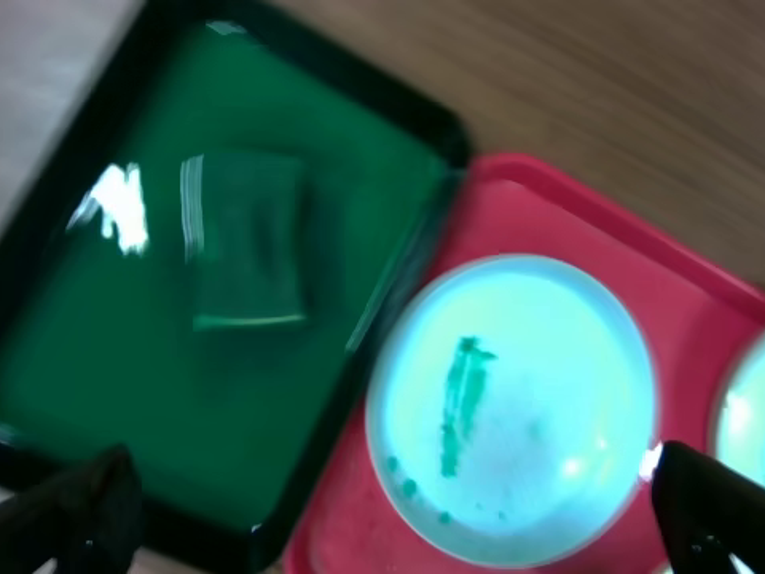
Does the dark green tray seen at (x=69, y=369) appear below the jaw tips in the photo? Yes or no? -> no
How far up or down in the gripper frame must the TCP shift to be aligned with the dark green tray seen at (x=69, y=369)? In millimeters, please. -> 85 mm down
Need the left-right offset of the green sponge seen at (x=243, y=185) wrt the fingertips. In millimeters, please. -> 82 mm to the left
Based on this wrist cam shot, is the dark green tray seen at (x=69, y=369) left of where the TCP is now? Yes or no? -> yes
